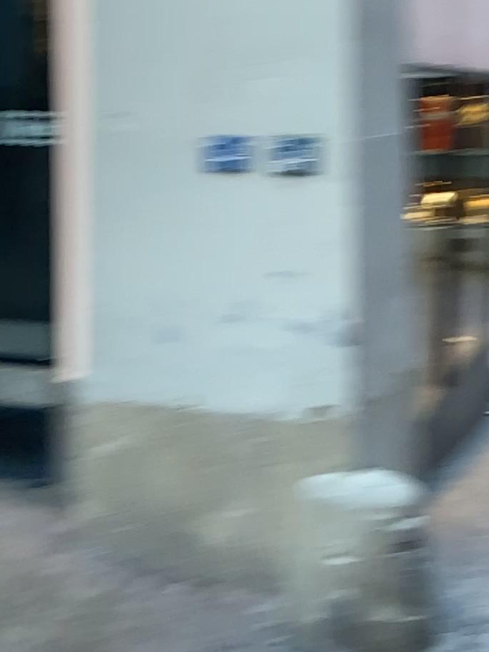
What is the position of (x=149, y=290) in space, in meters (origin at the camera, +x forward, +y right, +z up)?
(3.84, -0.31, 0.12)

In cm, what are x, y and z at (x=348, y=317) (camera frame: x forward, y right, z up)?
(363, 33, 3)

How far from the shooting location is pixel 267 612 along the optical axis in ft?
11.9

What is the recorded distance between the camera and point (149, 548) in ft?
12.9

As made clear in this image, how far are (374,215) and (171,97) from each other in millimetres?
778

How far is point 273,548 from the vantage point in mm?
3820

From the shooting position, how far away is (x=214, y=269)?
3.75 metres

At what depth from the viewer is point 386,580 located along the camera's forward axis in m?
3.51

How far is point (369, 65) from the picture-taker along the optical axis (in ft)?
11.5

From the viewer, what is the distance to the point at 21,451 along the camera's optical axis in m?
4.35

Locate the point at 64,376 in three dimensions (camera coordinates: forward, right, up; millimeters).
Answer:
(4168, -641, -177)

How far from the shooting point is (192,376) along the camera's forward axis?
383 cm

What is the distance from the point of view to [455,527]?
4940 mm
